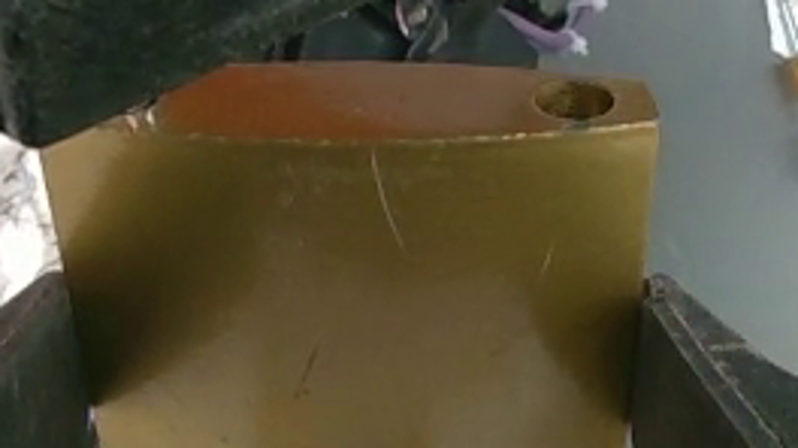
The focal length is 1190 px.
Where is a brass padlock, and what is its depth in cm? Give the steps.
Pixel: (352, 273)
Endpoints: (68, 275), (642, 275)
Size in pixels = 642 - 68 = 574 px
Real size ~ 6.4 cm
Distance from the camera = focal length * real size / size in pixels = 1190 * 6.4 / 574 = 13.3 cm
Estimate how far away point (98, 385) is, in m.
0.138
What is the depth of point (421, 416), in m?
0.138
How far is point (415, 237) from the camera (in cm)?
12.6
